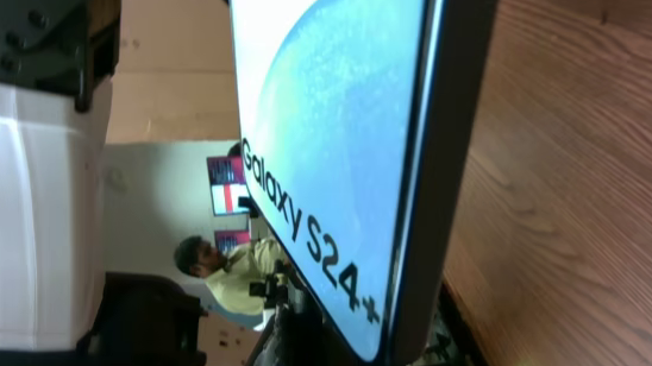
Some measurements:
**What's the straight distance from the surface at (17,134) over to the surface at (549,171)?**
Measured point to point, the surface at (17,134) and the surface at (549,171) are 376 mm apart.

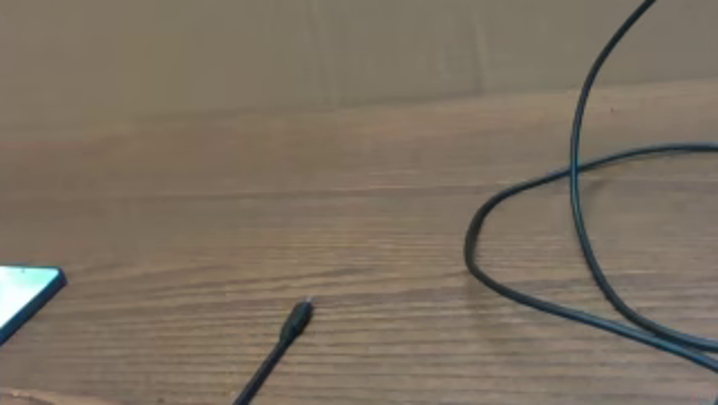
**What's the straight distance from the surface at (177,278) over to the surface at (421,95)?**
Measured point to point, the surface at (177,278) and the surface at (421,95) are 292 mm apart.

